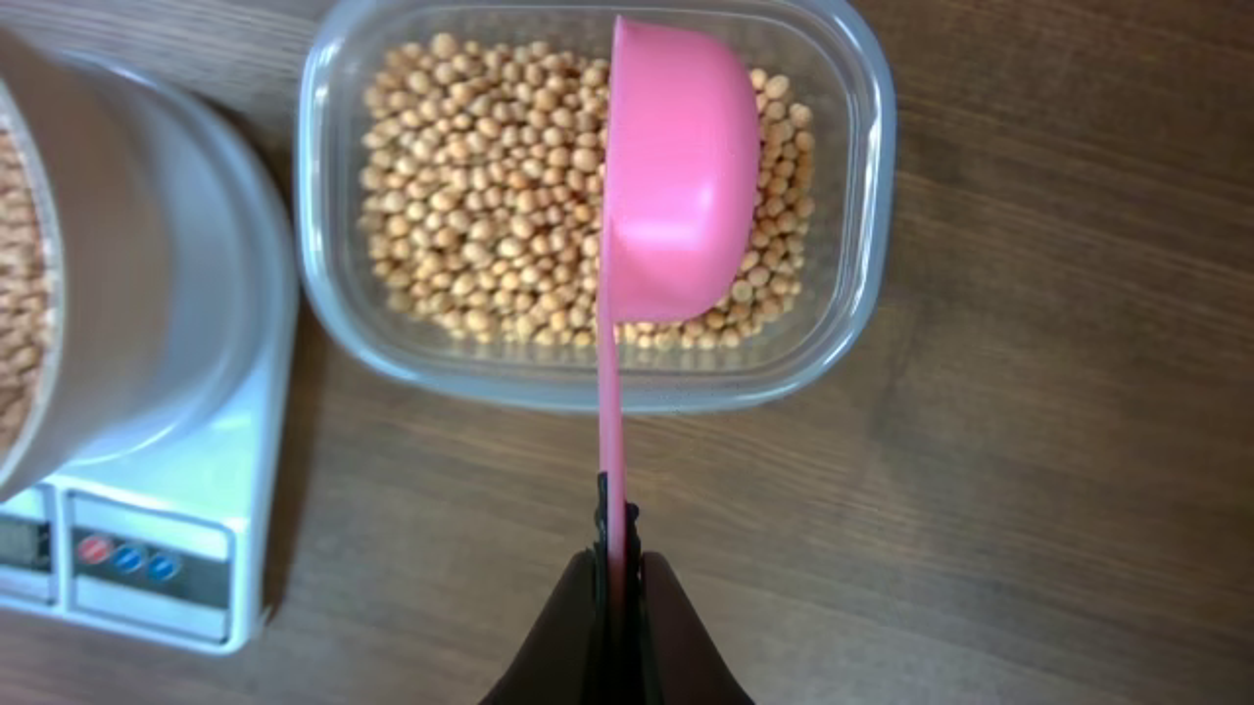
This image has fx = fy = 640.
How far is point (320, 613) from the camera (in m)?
0.268
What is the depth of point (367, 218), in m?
0.188
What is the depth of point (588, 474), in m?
0.256
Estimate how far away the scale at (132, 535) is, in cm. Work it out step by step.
Actual size ≈ 21.3 cm
Edges: (121, 634), (200, 105)
Size in the image = √((200 - 121)² + (634 - 105)²) = 535 px
Distance from the camera = focal length × actual size / size in the image = 640 × 21.3 / 535 = 25.5 cm
